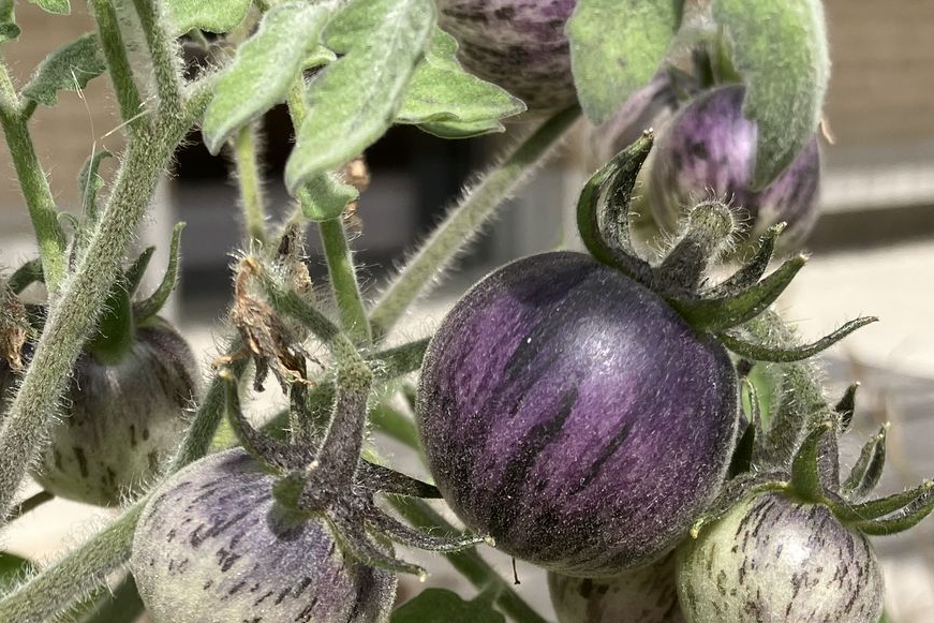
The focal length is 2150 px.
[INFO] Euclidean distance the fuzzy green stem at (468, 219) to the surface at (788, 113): 0.074 m
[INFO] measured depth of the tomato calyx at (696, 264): 0.261 m
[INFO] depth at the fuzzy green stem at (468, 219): 0.287 m
